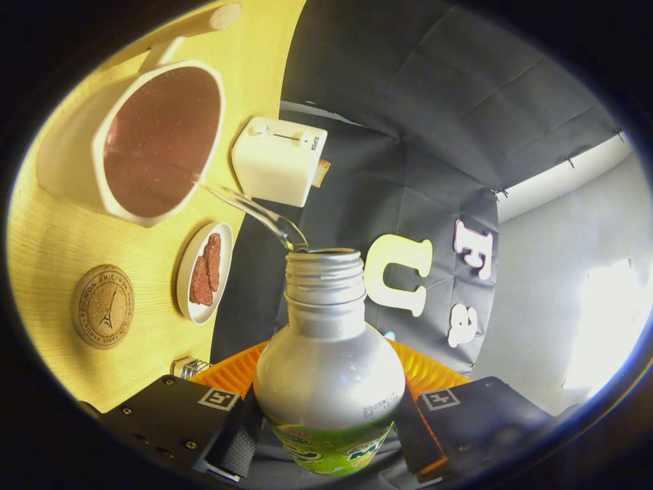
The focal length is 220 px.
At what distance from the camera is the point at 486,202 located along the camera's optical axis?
1.09 metres

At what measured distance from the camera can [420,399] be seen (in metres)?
0.06

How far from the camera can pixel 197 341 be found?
0.34 meters

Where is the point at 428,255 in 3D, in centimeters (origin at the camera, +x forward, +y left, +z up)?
(83.5, -41.4, -4.6)

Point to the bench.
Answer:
(61, 252)

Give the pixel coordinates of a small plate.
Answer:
(189, 299)

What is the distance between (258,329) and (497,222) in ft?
4.78

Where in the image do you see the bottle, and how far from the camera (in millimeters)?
(328,382), 63 millimeters

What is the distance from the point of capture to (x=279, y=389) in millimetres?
65

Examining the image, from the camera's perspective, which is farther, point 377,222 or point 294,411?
point 377,222

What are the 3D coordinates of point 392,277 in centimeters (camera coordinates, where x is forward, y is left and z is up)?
(76.3, -23.6, -13.1)

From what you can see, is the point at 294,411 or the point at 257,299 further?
the point at 257,299

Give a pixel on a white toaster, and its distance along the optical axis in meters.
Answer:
(279, 160), 0.328 meters

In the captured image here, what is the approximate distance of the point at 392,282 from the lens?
29.90 inches

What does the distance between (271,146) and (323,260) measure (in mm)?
318

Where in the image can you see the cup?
[95, 147]

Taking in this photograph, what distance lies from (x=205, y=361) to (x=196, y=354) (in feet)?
0.25

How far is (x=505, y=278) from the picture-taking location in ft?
5.19

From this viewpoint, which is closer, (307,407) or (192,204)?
(307,407)

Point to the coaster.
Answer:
(103, 305)

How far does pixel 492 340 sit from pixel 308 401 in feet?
7.38

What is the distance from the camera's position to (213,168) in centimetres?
29.5

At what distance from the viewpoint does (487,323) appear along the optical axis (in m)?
0.92
